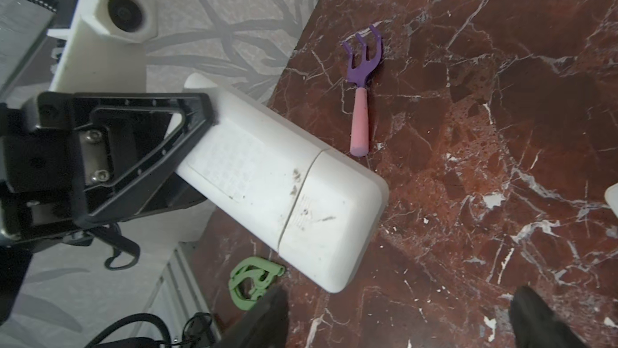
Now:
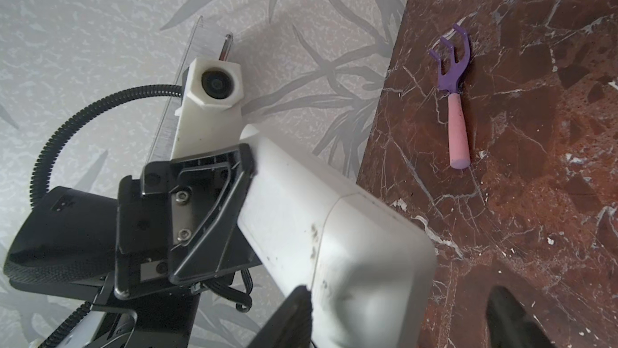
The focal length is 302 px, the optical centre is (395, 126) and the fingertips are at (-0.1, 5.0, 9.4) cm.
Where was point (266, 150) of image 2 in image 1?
[229, 103]
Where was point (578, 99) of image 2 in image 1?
[461, 112]
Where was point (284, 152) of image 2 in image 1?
[253, 108]
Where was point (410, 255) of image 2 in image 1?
[381, 195]
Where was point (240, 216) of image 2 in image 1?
[185, 161]
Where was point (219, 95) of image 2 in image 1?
[126, 27]
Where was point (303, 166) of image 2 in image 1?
[278, 123]
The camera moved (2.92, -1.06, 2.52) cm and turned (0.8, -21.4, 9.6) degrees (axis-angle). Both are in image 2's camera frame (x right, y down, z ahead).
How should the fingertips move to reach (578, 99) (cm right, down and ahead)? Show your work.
Same point in image 1: (461, 112)
Lens distortion: small
With the camera's turn undone = (461, 112) rotated by (-0.8, 21.4, -9.6) degrees = (592, 91)
Parallax in x = 592 - 578 = 14 px
Pixels from centre = 592 - 395 = 197 px
Depth = (focal length * move right - pixels from centre * move ahead) / parallax = (302 * 2.92 - 197 * 2.52) / 14 = (881.84 - 496.44) / 14 = 385.4 / 14 = 27.5 cm
Right of the camera ≈ 16.7 cm
Down from the camera ≈ -2.3 cm
Offset = (right, down, depth) - fingertips = (16.7, -2.3, 27.5) - (-0.1, 5.0, 9.4) = (16.8, -7.3, 18.1) cm
Between the fingers? no
